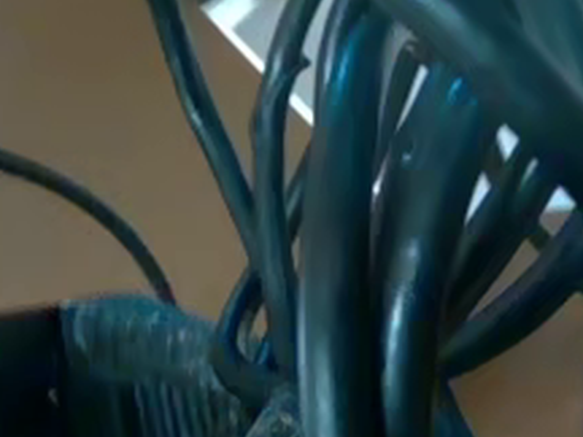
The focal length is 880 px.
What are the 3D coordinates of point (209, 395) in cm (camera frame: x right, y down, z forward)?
(-1.7, 3.8, 20.0)

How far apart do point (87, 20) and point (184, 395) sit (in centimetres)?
84.5

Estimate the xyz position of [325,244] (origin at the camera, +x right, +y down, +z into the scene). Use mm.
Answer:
(3, 2, 76)

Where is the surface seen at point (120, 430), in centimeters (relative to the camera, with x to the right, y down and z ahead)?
(-3.8, 4.8, 21.3)

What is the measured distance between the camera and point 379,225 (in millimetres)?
77

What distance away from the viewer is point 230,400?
0.196 m

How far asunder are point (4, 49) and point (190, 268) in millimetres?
311

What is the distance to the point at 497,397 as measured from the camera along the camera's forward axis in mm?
796

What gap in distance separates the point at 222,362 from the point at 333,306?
0.124 m

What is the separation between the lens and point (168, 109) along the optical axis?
1024 mm

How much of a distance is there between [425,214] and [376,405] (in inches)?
0.63

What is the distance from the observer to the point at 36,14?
95.3cm

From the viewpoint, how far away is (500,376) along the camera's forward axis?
32.19 inches

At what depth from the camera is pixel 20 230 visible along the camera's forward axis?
3.055ft

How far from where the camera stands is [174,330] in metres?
0.205

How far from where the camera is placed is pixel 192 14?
1066 millimetres
